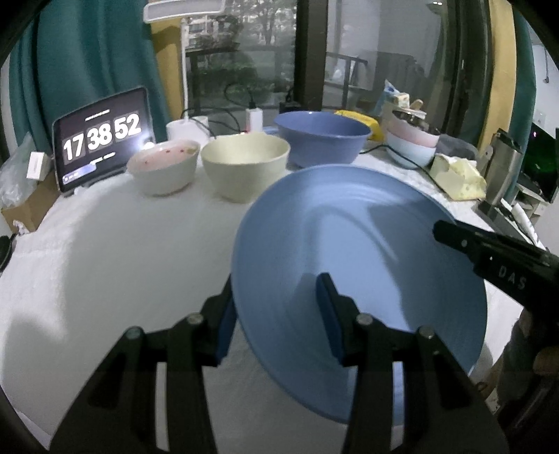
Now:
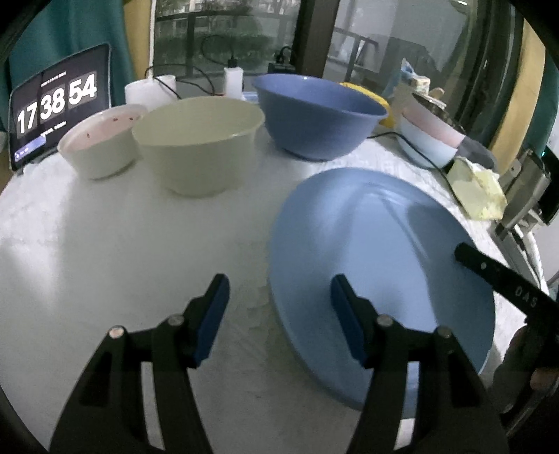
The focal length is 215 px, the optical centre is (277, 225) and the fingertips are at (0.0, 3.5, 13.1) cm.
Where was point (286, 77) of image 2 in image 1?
[298, 114]
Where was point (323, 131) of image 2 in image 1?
[328, 152]
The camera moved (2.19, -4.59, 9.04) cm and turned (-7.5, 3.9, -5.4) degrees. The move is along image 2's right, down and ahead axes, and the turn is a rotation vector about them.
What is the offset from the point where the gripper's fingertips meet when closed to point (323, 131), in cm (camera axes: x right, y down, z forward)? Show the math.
Same point in image 1: (328, 152)
Lens distortion: small
Corrected for the turn = (328, 152) rotated by (7.5, -3.9, 5.4) degrees = (323, 125)
Shift in y = 125 − 131 = -6 px, too small to triangulate
Estimated depth ≈ 18.9 cm
Right of the camera ≈ 4.4 cm
Down from the camera ≈ -9.1 cm
Offset = (right, down, depth) − fingertips = (4.4, -9.1, 18.9) − (0.0, 3.5, 13.1) = (4.4, -12.6, 5.8) cm
If I closed now, would that point be between the fingertips? no
